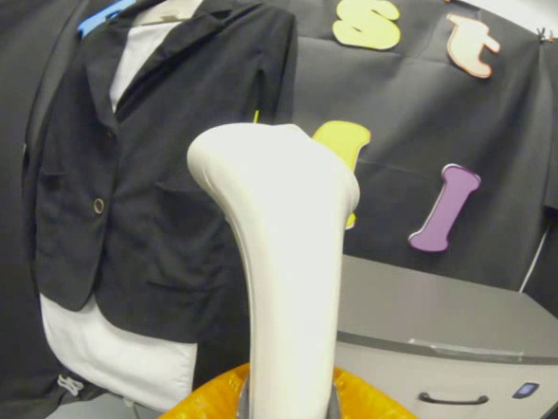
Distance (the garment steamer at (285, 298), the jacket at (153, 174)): 35 centimeters.
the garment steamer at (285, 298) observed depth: 11 centimeters.
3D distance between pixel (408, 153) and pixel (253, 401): 82 centimeters.
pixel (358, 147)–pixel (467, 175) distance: 35 centimeters.
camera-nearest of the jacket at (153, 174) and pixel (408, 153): The jacket at (153, 174).
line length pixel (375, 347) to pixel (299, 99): 69 centimeters.
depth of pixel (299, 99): 76 centimeters.
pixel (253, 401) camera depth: 9 centimeters.
